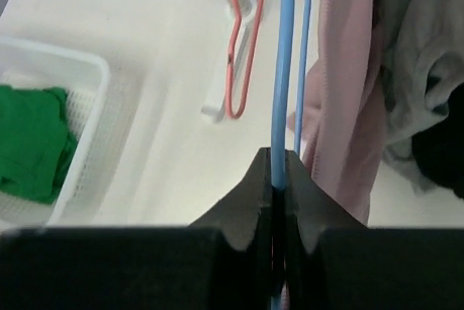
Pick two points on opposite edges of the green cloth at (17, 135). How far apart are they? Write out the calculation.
Actual span ≈ 16.1 cm
Opposite edges: (9, 193), (25, 90)
Span in the image = √((25 − 9)² + (193 − 90)²) = 104 px
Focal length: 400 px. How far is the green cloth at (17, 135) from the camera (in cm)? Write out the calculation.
Distance = focal length × actual span / span in the image = 400 × 16.1 / 104 = 61.9 cm
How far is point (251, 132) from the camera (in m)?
0.60
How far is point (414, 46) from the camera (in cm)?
37.0
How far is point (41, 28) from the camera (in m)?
0.74
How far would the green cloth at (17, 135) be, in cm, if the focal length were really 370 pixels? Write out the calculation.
Distance = focal length × actual span / span in the image = 370 × 16.1 / 104 = 57.3 cm
